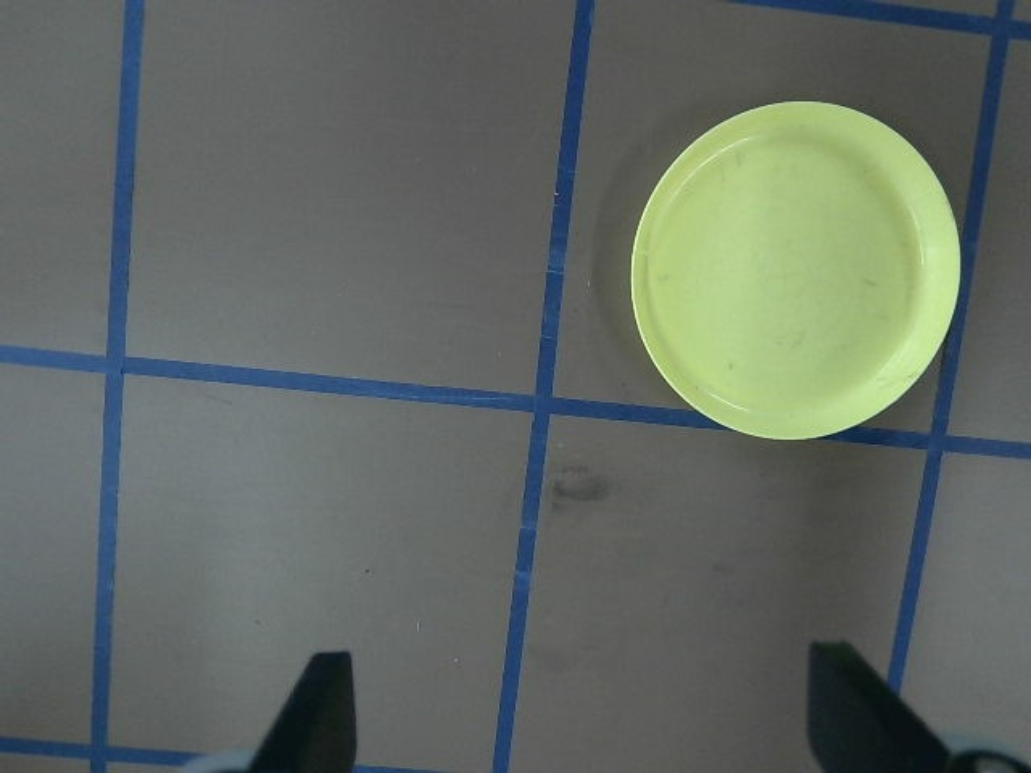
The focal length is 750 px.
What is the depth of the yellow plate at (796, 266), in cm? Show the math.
Real size ≈ 18.4 cm
Edges: (676, 389), (915, 150)
Size in the image = √((915 - 676)² + (389 - 150)²) = 338 px
Depth = focal length · real size / size in the image = 750 · 18.4 / 338 = 40.8 cm
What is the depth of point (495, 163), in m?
0.42
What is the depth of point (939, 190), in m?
0.41
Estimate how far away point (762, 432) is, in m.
0.43
